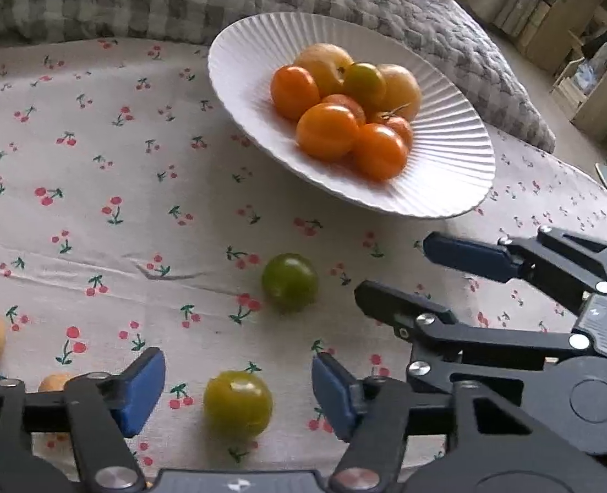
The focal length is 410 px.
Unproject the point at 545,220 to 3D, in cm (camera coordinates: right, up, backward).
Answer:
(23.9, 2.7, -35.2)

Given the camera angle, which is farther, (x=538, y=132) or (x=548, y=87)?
(x=548, y=87)

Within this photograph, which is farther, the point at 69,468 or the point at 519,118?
the point at 519,118

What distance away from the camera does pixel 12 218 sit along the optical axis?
18.1 centimetres

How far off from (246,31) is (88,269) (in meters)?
0.202

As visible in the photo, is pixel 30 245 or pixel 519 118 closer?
pixel 30 245

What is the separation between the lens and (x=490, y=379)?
11.8 cm

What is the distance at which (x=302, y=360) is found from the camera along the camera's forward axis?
0.645ft

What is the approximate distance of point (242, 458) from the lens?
16.1 cm

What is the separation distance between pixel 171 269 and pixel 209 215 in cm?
4.1

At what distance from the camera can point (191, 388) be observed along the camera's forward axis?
0.562ft

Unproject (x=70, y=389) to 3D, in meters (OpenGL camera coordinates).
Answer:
(-0.055, -0.034, -0.082)

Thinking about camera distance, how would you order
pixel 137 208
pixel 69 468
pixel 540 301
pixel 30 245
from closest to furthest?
pixel 69 468
pixel 30 245
pixel 137 208
pixel 540 301

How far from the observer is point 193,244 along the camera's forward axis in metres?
0.211

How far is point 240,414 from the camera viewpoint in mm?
153

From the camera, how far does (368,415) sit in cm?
8.3

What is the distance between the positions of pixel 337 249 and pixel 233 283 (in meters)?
0.067

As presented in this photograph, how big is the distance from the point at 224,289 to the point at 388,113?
0.161 metres

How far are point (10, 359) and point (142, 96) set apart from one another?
0.192 metres

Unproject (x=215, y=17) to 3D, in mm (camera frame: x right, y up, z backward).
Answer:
(-64, 187, -291)

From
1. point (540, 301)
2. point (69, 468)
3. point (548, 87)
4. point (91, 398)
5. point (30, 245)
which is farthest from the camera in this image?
point (548, 87)

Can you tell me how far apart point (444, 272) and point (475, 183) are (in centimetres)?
6.3

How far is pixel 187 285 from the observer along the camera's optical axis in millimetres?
197
